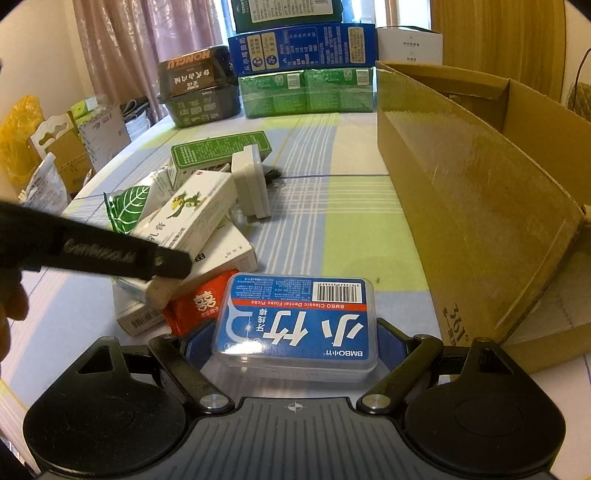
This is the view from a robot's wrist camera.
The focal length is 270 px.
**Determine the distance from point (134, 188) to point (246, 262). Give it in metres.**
0.197 metres

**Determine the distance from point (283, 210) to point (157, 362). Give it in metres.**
0.228 metres

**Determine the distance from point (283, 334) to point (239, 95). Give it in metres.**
0.587 metres

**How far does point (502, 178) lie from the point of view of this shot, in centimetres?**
8.1 centimetres

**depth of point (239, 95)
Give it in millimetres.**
538 millimetres

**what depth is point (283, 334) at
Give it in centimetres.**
12.1 centimetres

